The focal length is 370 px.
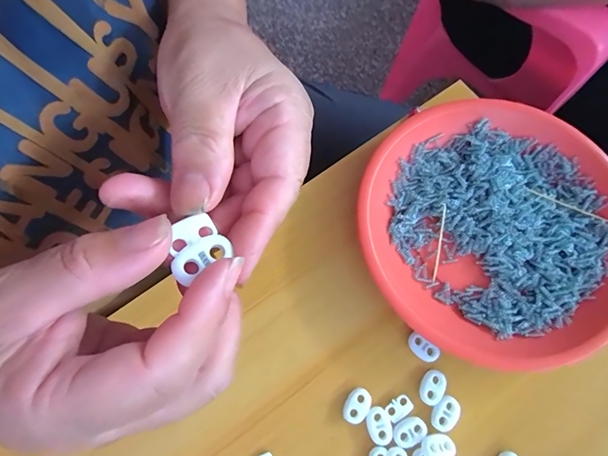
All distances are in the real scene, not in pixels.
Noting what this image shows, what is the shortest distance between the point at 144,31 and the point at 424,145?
0.208 meters

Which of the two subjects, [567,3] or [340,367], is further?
[567,3]

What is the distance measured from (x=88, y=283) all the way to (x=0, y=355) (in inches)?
1.34

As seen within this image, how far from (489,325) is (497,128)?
0.500 ft

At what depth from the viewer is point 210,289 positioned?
0.118m

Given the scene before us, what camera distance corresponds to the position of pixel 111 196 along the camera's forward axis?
0.136m

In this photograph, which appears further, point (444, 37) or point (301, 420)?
point (444, 37)

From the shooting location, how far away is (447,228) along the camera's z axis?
0.280 meters

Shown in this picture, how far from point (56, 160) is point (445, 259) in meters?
0.257

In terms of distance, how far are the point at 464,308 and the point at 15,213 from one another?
27.8cm

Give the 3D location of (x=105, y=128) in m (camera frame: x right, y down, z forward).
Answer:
(-0.107, -0.054, 0.198)

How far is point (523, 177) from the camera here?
0.932ft

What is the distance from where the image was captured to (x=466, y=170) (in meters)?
0.288

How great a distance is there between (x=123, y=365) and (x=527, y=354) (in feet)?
0.780

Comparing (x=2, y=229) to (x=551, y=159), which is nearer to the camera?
(x=2, y=229)

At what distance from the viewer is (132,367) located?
10.6cm

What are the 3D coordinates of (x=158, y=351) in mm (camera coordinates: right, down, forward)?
(-43, 36, 108)

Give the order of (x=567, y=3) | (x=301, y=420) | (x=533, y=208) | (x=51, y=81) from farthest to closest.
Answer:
(x=567, y=3), (x=533, y=208), (x=301, y=420), (x=51, y=81)

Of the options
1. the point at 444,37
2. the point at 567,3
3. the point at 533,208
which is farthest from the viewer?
the point at 444,37

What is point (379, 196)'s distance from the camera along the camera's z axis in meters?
0.281

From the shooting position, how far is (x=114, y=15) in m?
0.187

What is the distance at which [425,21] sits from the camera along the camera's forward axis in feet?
2.708

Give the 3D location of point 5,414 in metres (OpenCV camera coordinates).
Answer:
(-0.086, 0.054, 0.106)
